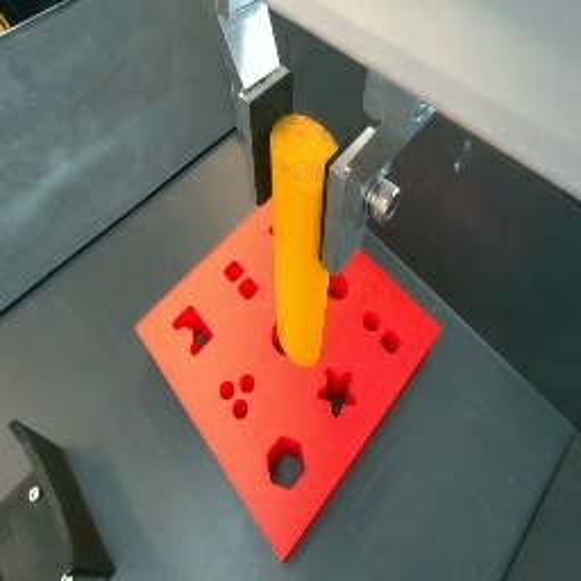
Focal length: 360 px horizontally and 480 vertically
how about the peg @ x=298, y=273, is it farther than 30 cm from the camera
no
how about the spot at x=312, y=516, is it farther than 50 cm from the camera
no
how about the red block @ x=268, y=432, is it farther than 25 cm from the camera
yes
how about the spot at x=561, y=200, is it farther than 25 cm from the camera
yes
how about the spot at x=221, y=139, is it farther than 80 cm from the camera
no
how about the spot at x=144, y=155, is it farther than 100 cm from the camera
no
